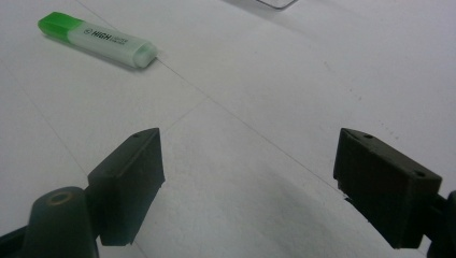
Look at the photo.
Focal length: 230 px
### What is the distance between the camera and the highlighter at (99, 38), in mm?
Around 190 mm.

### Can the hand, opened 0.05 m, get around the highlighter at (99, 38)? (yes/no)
Yes

